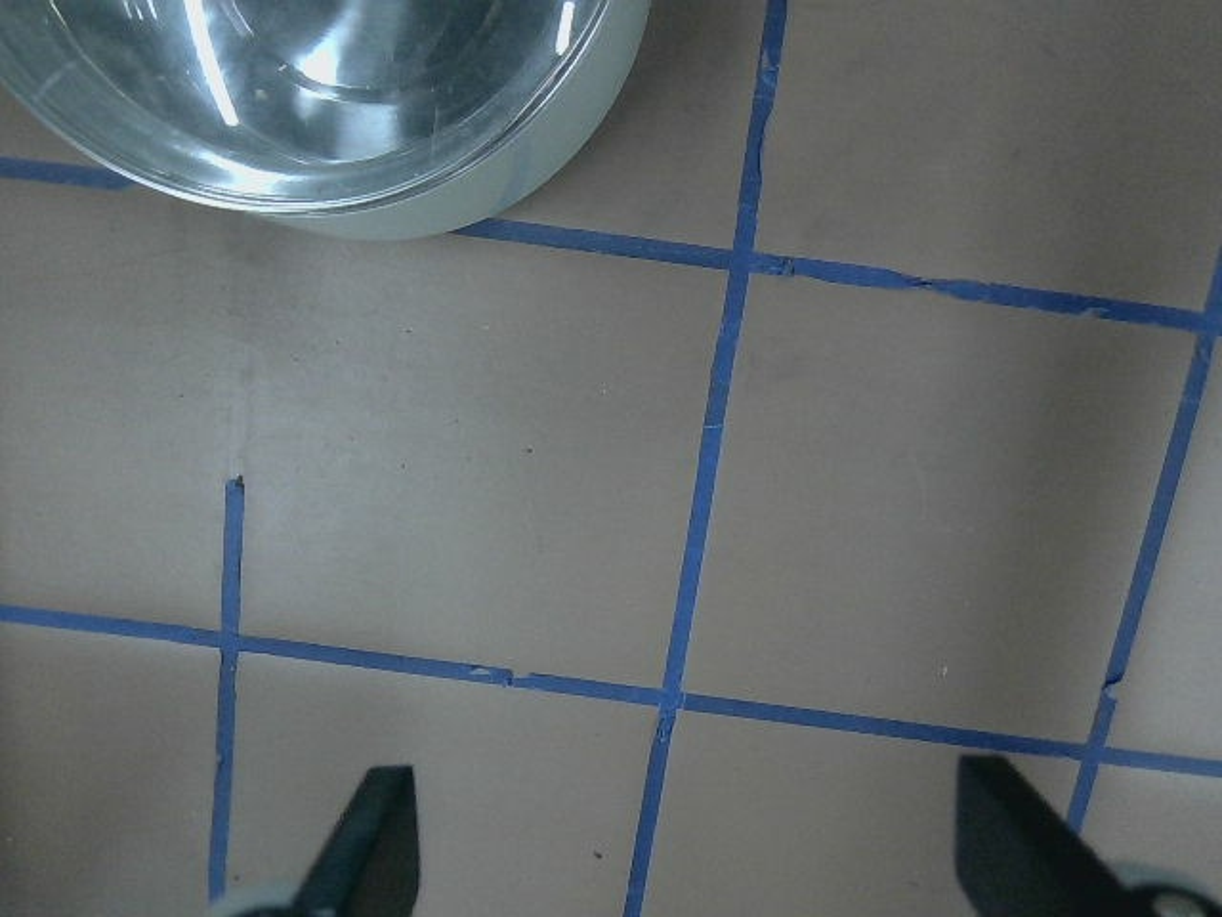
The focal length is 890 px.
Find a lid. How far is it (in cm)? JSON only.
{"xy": [273, 106], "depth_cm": 38.0}
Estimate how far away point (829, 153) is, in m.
0.426
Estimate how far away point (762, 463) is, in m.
0.459
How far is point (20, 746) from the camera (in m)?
0.506
